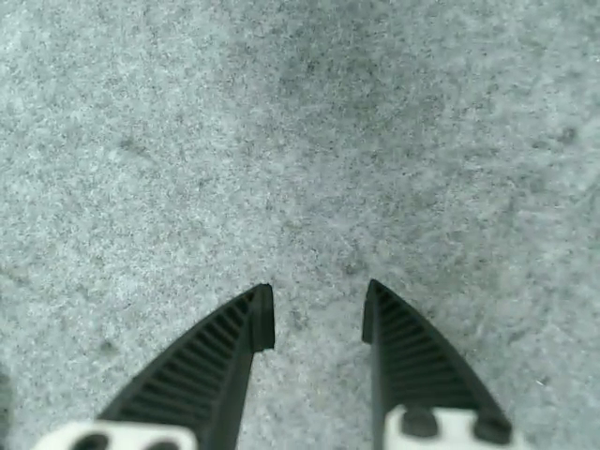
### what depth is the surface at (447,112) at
8 in

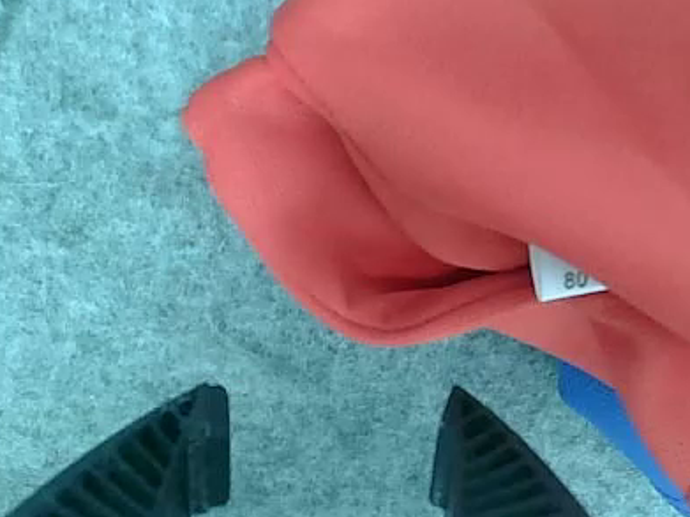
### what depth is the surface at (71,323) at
8 in

